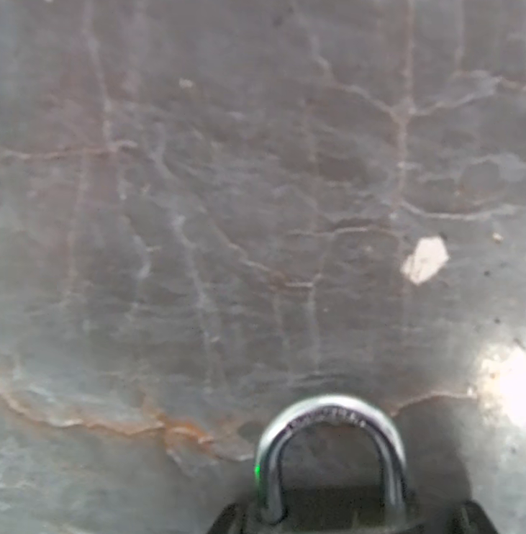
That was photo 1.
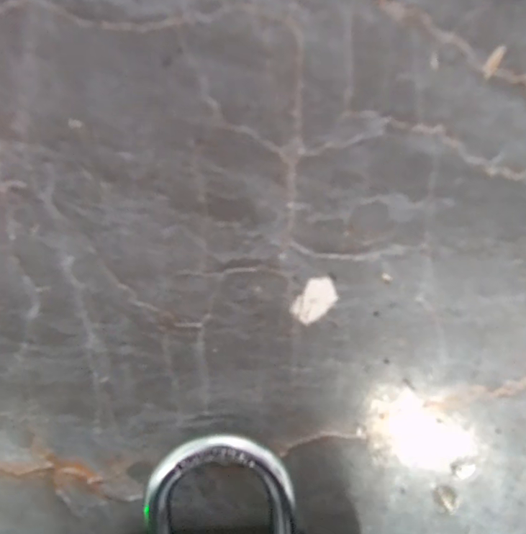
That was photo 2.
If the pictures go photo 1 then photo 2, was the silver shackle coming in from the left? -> No.
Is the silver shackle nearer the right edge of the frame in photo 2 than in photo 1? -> No.
